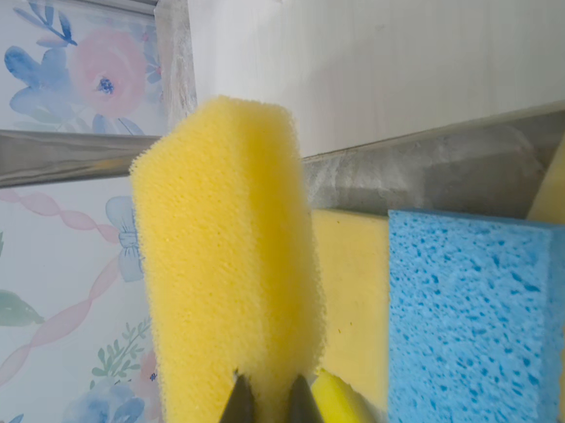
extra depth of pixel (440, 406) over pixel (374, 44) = 2.6 cm
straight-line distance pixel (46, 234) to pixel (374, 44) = 55.2 cm
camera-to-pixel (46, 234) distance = 49.9 cm
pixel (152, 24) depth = 60.2 cm
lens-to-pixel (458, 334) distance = 15.2 cm
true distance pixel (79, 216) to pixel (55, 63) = 23.5 cm
